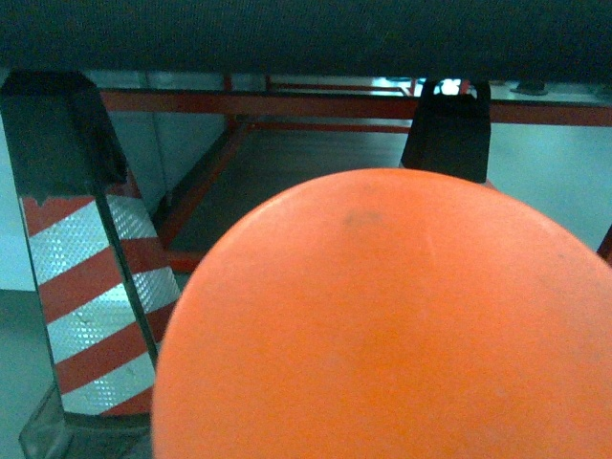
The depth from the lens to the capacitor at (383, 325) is 2.5 inches.
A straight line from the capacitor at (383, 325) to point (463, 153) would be 20.6 inches long.
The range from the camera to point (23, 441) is 26.7 inches.
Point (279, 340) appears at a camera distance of 2.5 inches.
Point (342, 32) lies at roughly 9.2 inches from the camera.
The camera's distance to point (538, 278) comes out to 2.6 inches.
